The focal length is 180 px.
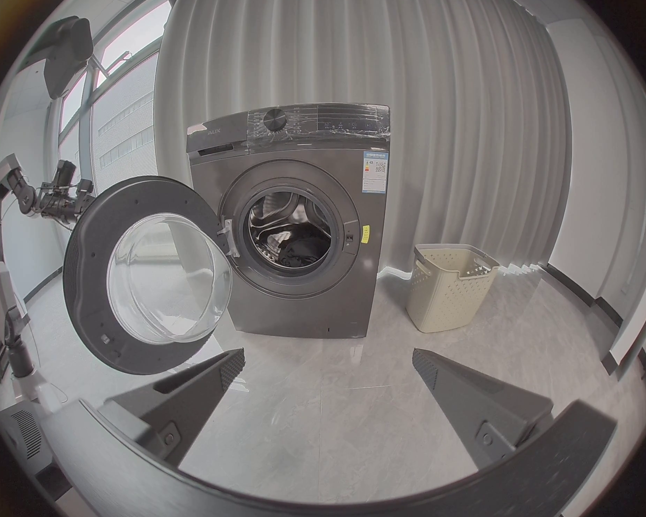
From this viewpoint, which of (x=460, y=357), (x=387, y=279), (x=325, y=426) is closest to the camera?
(x=325, y=426)

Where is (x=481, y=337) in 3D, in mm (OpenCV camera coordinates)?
(768, 382, 654)

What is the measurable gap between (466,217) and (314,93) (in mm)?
1170

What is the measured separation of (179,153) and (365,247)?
1221mm

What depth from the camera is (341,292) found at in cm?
61.5

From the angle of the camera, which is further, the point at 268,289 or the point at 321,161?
the point at 268,289

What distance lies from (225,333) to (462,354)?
1076 mm

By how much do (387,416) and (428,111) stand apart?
1.384 metres

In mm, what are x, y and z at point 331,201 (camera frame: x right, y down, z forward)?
(23, -159, 489)

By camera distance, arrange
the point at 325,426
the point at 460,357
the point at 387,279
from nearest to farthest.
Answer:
the point at 325,426
the point at 460,357
the point at 387,279

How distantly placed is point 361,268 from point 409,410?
1.663 ft

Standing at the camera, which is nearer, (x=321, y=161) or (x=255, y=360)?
(x=321, y=161)

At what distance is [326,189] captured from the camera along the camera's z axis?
47.3 cm

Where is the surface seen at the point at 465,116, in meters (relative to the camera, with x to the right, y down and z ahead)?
(0.832, -0.832, 0.705)

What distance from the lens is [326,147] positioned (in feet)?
1.356

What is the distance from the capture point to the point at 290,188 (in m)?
0.468

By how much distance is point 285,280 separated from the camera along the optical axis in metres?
0.613

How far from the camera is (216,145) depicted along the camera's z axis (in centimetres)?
40.4

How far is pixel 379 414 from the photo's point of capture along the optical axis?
448 millimetres

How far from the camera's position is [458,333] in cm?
70.1

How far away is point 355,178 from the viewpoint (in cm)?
44.8

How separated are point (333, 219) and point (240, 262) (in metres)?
0.344

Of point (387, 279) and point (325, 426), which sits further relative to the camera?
point (387, 279)
